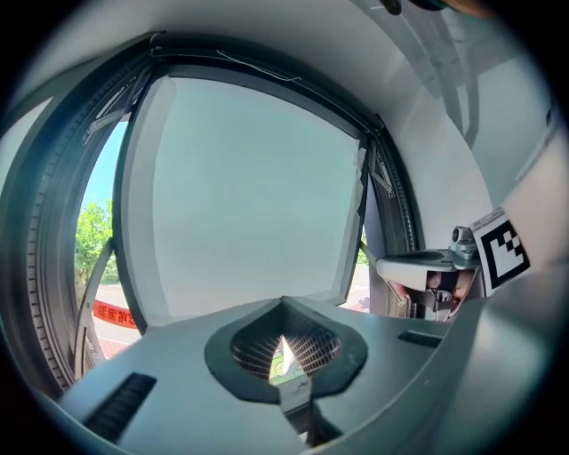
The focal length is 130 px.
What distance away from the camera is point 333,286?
21.93 inches

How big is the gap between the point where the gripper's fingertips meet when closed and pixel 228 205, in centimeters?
28.7

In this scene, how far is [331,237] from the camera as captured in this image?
19.70 inches

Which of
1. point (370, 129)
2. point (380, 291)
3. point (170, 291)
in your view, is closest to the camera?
point (170, 291)

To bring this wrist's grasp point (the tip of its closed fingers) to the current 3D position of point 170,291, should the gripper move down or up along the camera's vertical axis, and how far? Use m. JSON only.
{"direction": "down", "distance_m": 0.122}

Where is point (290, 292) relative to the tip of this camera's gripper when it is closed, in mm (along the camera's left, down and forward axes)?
(-12, 186, 346)

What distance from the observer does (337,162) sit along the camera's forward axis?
0.468m

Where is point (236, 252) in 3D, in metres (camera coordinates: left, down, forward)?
(0.131, 0.072, 0.354)

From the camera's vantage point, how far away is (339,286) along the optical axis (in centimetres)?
57.0

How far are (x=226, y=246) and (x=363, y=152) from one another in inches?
24.87

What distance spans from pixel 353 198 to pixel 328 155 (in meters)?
0.202

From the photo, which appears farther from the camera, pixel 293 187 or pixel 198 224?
pixel 293 187

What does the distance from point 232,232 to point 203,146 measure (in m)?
0.236

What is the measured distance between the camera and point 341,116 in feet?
1.274

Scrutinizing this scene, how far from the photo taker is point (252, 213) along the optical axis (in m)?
0.358

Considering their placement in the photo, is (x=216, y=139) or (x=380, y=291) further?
(x=380, y=291)

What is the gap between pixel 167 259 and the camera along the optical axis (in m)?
0.272

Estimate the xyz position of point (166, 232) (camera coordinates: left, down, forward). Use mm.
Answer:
(288, 14, 266)

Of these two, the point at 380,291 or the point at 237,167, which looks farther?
the point at 380,291

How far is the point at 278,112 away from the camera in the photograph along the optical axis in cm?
34.4

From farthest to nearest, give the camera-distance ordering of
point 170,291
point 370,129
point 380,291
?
point 380,291, point 370,129, point 170,291

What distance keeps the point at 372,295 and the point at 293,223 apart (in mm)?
507

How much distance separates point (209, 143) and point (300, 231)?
0.367 meters

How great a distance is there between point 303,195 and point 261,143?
20.0 centimetres

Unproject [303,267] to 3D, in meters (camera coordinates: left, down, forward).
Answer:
(-0.067, 0.144, 0.464)

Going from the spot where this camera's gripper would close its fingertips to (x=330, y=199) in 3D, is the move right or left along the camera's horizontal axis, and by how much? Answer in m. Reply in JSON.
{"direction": "right", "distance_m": 0.159}

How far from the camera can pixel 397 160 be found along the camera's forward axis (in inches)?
15.58
